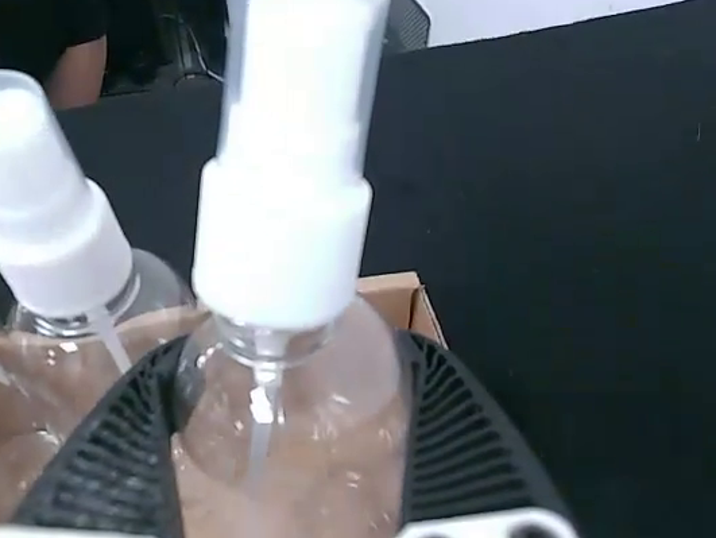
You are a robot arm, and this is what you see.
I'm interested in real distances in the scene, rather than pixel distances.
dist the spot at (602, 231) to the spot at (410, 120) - 9.9 centimeters.
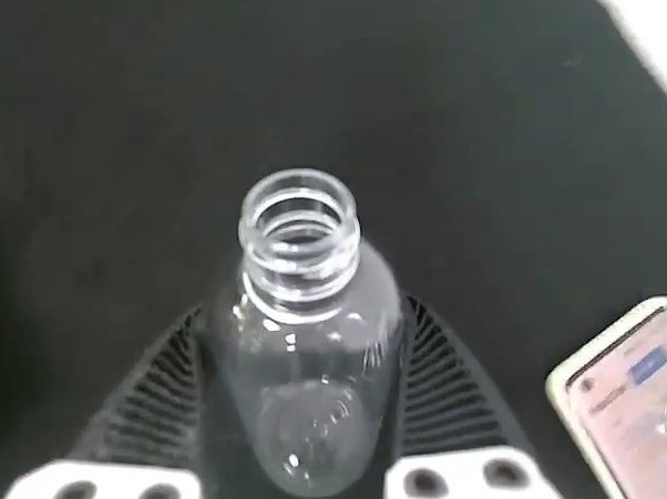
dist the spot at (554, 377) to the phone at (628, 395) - 3.2 centimeters.
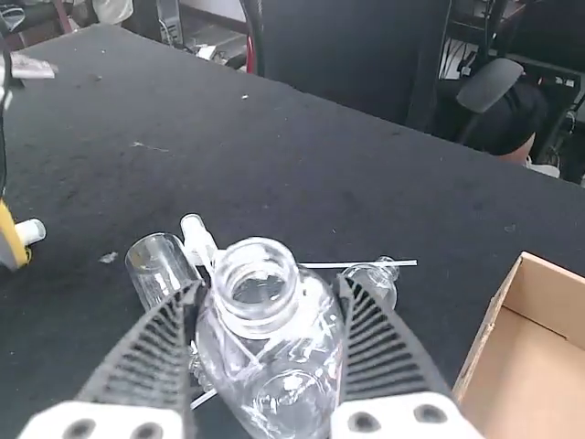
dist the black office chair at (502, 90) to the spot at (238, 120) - 63.0 centimeters.
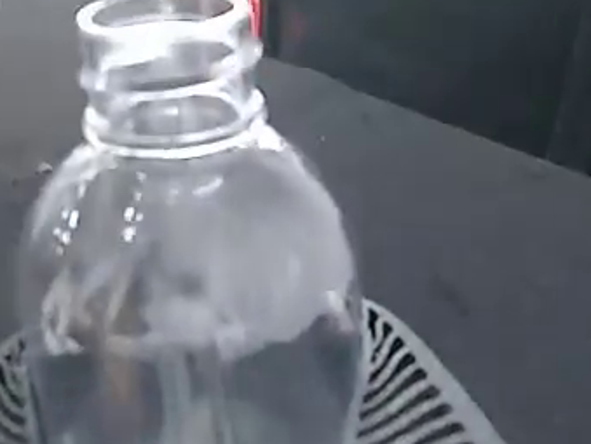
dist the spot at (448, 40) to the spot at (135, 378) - 71.1 centimeters.
